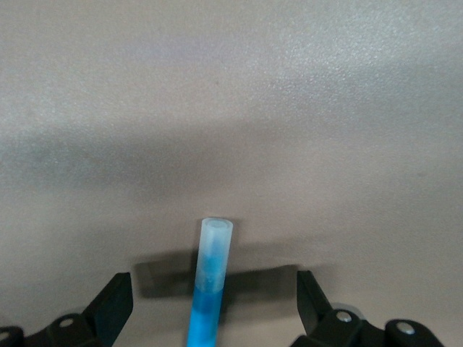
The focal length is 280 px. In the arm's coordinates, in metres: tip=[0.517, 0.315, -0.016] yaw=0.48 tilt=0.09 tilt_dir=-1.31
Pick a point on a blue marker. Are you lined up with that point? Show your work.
Blue marker: pixel (208, 283)
Where the gripper would land: (214, 276)
Gap right in the image ≈ -0.001 m
Gap up in the image ≈ 0.011 m (measured in the arm's xy plane; from this camera angle, the point appears below the landing spot)
Image right, in the arm's axes = (cos(yaw), sin(yaw)) = (cos(0.48), sin(0.48)) = (0.887, 0.462)
Image up, in the arm's axes = (-sin(yaw), cos(yaw)) = (-0.462, 0.887)
Move = gap right × image right + gap up × image up = -0.001 × (0.887, 0.462) + 0.011 × (-0.462, 0.887) = (-0.006, 0.009) m
Target = tip + move = (0.517, 0.315) + (-0.006, 0.009) = (0.511, 0.324) m
Length of the move = √((-0.006)² + 0.009²) = 0.011 m
Lined up (within 0.02 m)? 0.011 < 0.02, so yes
